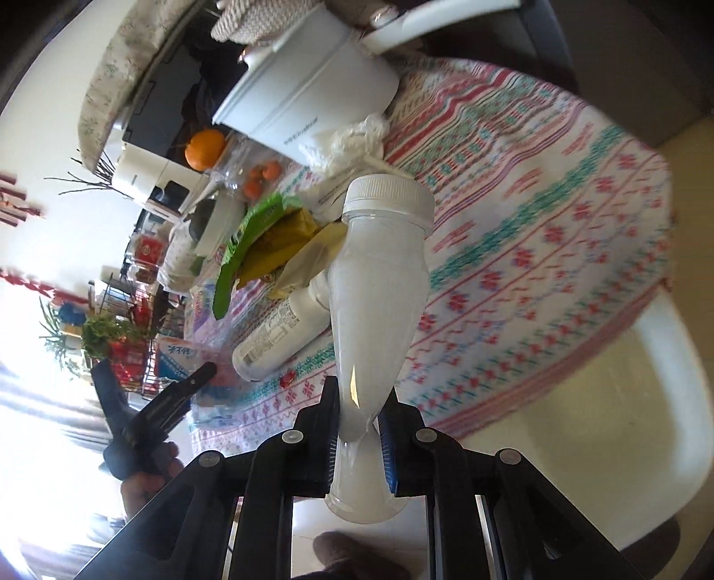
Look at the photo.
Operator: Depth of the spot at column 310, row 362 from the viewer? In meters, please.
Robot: about 0.273 m
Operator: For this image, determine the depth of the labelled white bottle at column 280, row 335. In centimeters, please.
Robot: about 25.0 cm
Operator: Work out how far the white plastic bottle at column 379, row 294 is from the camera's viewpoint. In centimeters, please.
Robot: about 9.6 cm
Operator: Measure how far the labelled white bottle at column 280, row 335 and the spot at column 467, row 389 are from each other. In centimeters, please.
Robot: about 17.0 cm
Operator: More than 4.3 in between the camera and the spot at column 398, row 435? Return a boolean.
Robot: false
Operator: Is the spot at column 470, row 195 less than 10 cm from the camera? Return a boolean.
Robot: false
